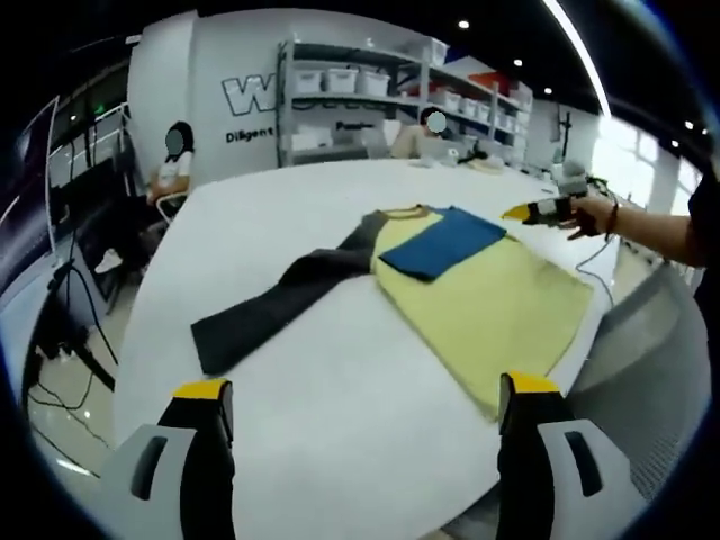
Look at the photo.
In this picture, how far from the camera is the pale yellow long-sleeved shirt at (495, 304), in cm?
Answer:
Depth: 28.2 centimetres.
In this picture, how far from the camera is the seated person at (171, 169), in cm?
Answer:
Depth: 124.9 centimetres.
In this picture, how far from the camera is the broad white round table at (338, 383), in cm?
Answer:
Depth: 19.5 centimetres.
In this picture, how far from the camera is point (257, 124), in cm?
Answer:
Depth: 201.5 centimetres.
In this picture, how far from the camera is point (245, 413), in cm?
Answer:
Depth: 15.9 centimetres.
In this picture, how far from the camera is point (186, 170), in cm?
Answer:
Depth: 130.2 centimetres.
